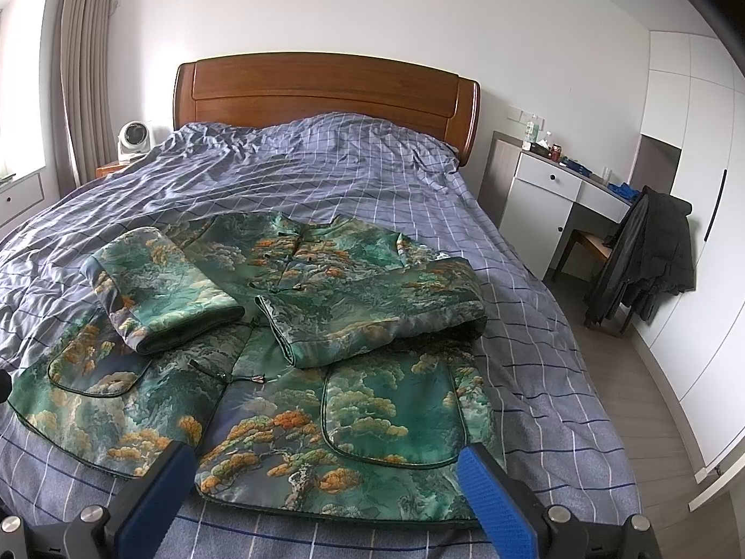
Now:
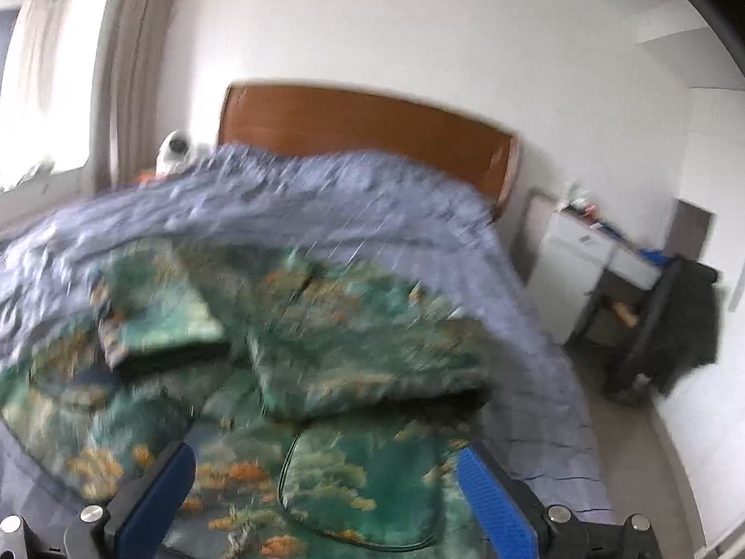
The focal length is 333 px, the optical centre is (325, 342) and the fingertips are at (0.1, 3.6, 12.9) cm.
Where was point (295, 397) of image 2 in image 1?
[318, 345]
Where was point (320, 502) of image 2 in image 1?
[361, 434]
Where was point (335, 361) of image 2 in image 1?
[344, 310]
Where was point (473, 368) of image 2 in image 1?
[470, 301]
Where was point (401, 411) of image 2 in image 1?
[411, 347]
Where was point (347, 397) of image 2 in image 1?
[364, 339]
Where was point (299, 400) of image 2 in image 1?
[323, 347]
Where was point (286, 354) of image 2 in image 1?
[298, 310]
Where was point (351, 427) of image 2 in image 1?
[371, 365]
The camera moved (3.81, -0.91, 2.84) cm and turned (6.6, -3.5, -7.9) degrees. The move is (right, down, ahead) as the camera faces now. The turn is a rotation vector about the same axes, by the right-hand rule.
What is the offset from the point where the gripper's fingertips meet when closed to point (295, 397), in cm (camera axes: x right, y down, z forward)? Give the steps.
Same point in image 1: (318, 345)
Lens distortion: small
Without the rotation = (318, 345) rotated by (-6.6, 3.5, 7.9) degrees = (335, 384)
Shift in x = 335 - 295 = 40 px
Pixels from centre = 335 - 325 = 10 px
Depth = (focal length * move right - pixels from centre * move ahead) / shift = (333 * 3.81 - 10 * 2.84) / 40 = (1268.73 - 28.4) / 40 = 1240.33 / 40 = 31.0 cm
Right of the camera = (x - centre x) * depth / focal length = (295 - 325) * 31.0 / 333 = -2.8 cm
Down from the camera = (y - centre y) * depth / focal length = (397 - 342) * 31.0 / 333 = 5.1 cm
Offset = (right, down, depth) - fingertips = (-2.8, 5.1, 31.0) - (0.1, 3.6, 12.9) = (-2.9, 1.5, 18.1) cm
Would closing now pinch that exact spot? no
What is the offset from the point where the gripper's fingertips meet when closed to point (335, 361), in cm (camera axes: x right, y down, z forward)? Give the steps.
Same point in image 1: (344, 310)
Lens distortion: small
Without the rotation = (344, 310) rotated by (-6.6, 3.5, 7.9) degrees = (366, 353)
Shift in x = 366 - 335 = 31 px
Pixels from centre = 366 - 325 = 41 px
Depth = (focal length * move right - pixels from centre * move ahead) / shift = (333 * 3.81 - 41 * 2.84) / 31 = (1268.73 - 116.44) / 31 = 1152.29 / 31 = 37.2 cm
Right of the camera = (x - centre x) * depth / focal length = (335 - 325) * 37.2 / 333 = 1.1 cm
Down from the camera = (y - centre y) * depth / focal length = (361 - 342) * 37.2 / 333 = 2.1 cm
Offset = (right, down, depth) - fingertips = (1.1, 2.1, 37.2) - (0.1, 3.6, 12.9) = (1.0, -1.5, 24.3) cm
Would closing now pinch that exact spot? no
